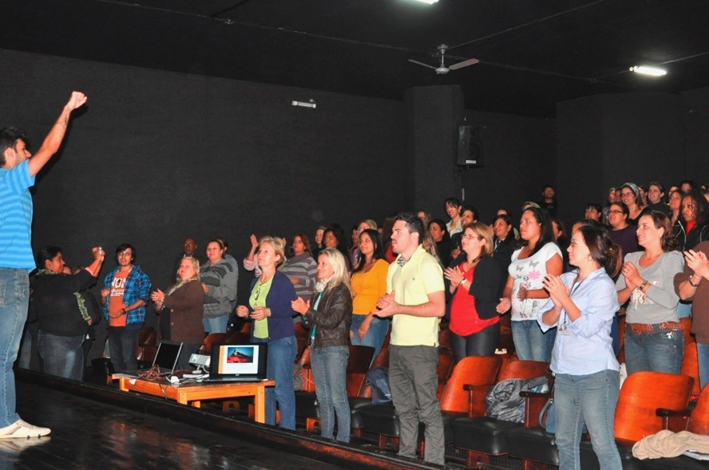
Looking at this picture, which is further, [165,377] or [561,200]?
[561,200]

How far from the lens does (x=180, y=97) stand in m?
10.1

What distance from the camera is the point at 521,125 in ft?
42.8

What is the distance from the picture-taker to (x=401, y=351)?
4.46m

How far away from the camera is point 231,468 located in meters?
3.59

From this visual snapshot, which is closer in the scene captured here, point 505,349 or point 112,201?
point 505,349

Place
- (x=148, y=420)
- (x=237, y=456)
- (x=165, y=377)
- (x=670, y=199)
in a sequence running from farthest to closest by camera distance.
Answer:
(x=670, y=199), (x=165, y=377), (x=148, y=420), (x=237, y=456)

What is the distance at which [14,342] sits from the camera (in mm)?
4054

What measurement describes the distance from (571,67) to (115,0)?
18.6ft

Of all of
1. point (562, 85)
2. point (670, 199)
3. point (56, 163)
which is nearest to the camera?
point (670, 199)

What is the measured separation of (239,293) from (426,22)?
14.3 feet

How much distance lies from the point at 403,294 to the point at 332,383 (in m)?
0.98

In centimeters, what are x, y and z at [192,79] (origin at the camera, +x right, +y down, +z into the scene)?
(-207, -200, 1018)

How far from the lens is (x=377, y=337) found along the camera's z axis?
6.54 meters

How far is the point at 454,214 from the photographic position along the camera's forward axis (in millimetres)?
9368

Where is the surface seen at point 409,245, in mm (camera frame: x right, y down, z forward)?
(310, 59, 4514)

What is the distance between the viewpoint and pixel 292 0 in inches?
292

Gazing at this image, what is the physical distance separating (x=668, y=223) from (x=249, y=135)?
6.85 metres

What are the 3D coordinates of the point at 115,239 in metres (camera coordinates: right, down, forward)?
(-2.92, 0.06, 9.68)

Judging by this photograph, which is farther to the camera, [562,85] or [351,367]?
[562,85]

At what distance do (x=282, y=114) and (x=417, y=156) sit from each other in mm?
1938

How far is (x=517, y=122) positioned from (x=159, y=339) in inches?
284

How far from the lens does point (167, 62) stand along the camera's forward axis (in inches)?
379
